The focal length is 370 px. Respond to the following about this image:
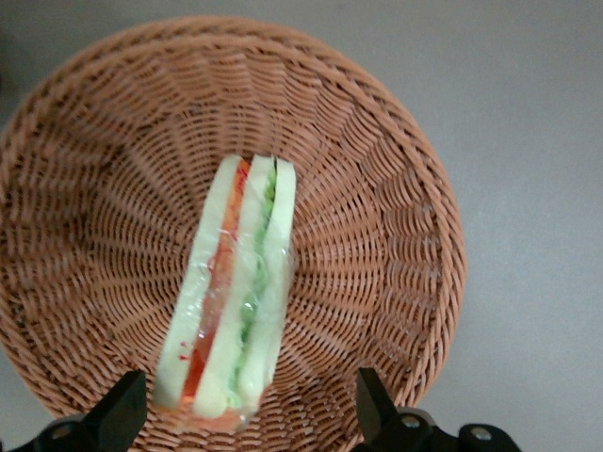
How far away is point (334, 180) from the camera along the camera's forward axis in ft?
0.807

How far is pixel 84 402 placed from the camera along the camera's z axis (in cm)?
24.6

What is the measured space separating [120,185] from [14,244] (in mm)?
71

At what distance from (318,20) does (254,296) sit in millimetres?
185

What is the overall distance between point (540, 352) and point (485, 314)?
5.4cm

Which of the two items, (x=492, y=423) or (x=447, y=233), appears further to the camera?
(x=492, y=423)

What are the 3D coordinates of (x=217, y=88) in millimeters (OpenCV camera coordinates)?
(-54, -89, 227)

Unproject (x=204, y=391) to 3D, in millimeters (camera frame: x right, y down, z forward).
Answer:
(-41, 66, 149)

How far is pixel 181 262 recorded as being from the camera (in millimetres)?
260

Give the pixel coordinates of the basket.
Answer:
(376, 236)

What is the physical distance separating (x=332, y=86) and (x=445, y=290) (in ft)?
0.436

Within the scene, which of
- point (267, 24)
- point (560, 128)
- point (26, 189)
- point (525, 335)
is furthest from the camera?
point (525, 335)

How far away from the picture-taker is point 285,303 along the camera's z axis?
7.76 inches

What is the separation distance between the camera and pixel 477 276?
26.8 cm

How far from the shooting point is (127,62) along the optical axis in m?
0.200

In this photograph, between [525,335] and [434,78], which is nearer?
[434,78]

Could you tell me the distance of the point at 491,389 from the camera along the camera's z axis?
0.936 feet

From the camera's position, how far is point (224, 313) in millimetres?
167

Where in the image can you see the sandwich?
[236,292]
